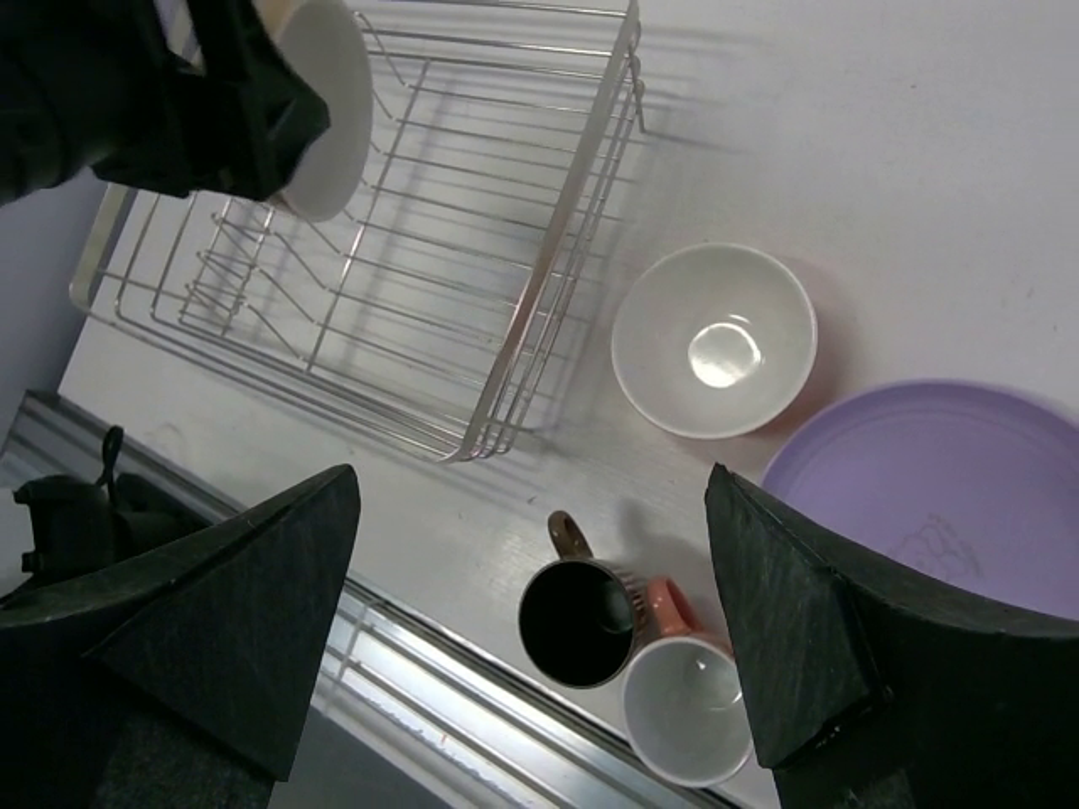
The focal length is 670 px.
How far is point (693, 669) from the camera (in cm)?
38.8
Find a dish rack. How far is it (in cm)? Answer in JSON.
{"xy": [402, 319], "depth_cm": 54.1}
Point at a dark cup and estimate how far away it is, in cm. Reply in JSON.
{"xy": [582, 616], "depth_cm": 40.8}
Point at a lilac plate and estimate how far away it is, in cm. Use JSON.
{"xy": [950, 476], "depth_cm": 36.9}
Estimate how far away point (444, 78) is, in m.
0.57
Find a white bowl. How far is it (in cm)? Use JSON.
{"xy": [713, 341], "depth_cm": 43.6}
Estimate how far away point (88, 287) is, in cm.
54.0
